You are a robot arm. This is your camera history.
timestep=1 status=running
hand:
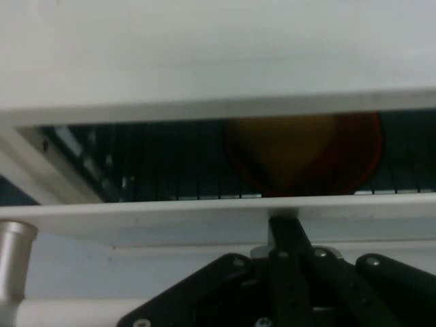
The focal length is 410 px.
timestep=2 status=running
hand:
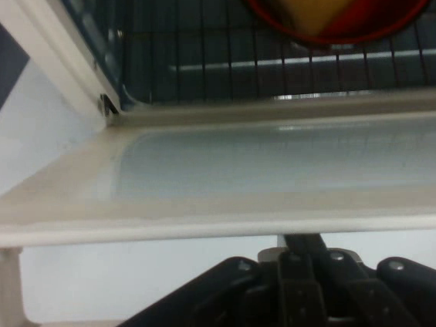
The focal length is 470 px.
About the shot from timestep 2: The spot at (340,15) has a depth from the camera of 38.1 centimeters.
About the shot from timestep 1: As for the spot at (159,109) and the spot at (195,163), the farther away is the spot at (195,163).
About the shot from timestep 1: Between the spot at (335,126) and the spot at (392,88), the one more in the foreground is the spot at (392,88).
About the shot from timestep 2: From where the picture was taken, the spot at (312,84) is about 41.5 centimeters away.
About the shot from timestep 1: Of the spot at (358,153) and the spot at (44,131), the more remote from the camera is the spot at (358,153).
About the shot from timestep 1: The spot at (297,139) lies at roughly 42.4 centimeters from the camera.
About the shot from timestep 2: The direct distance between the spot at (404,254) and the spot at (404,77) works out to 15.3 centimeters.
